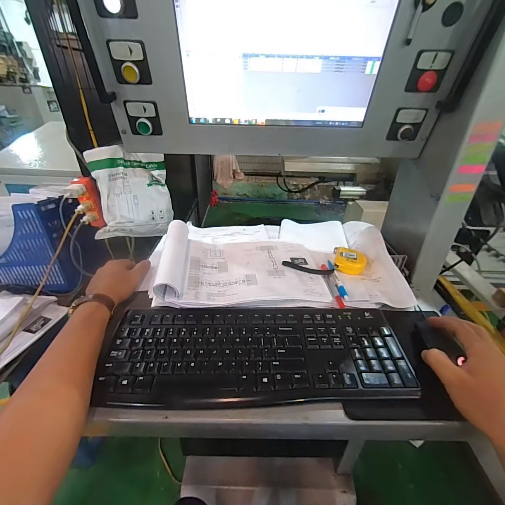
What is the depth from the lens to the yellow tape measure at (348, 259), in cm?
55.5
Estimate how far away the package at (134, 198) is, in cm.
72.6
